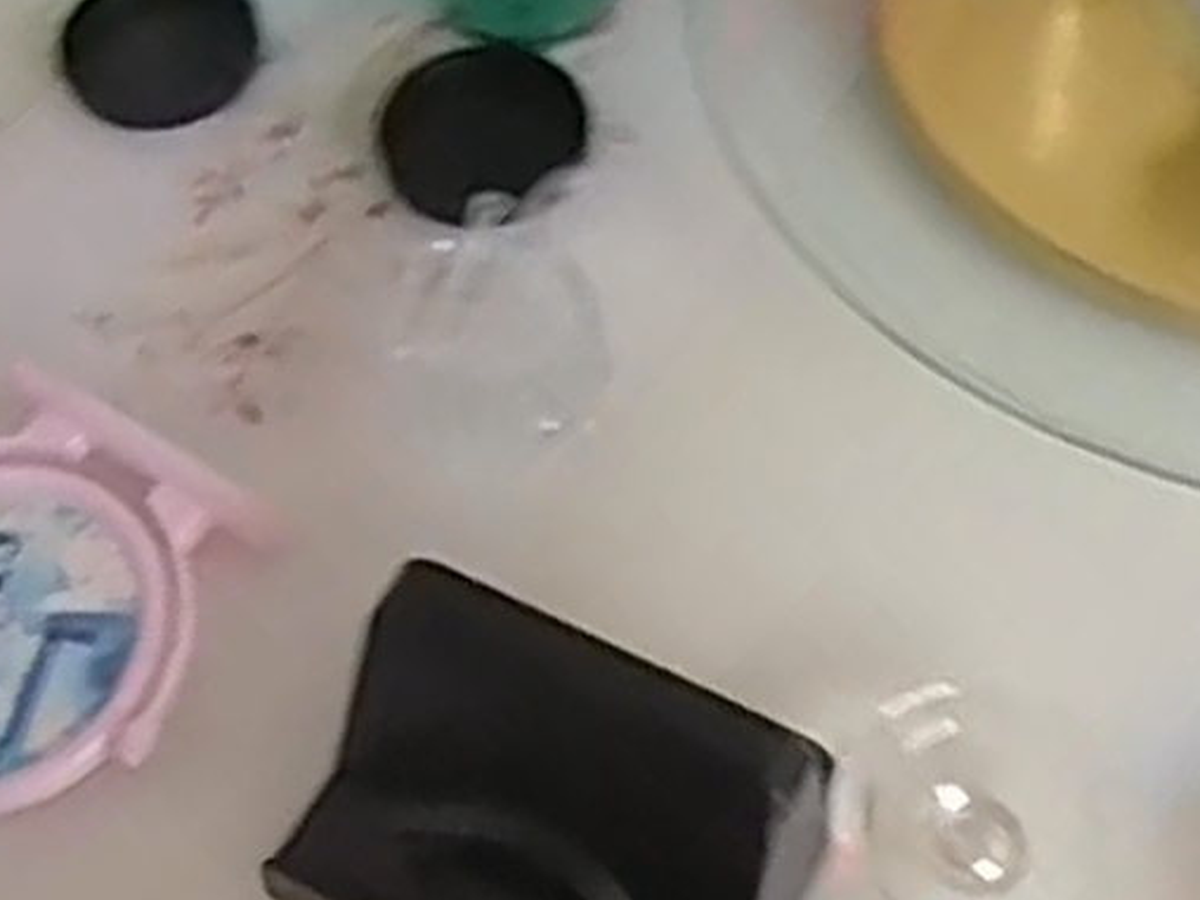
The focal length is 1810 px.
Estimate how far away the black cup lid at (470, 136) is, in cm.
69.3
